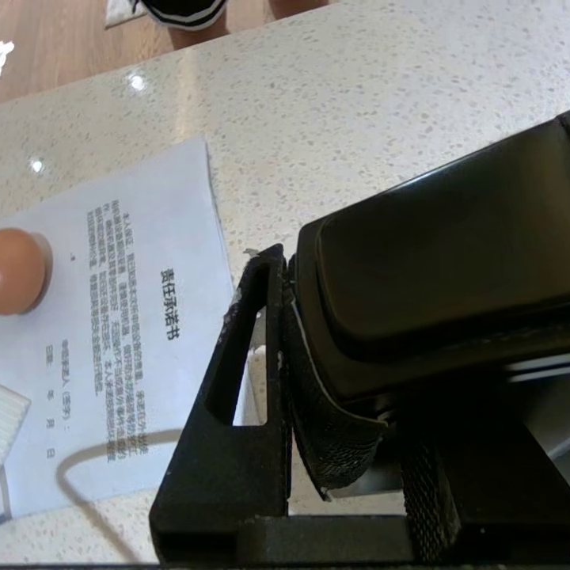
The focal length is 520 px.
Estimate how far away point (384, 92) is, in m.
0.31
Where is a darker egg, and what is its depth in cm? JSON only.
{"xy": [8, 271], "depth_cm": 32.6}
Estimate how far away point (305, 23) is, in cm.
35.5
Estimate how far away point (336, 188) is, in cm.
30.2
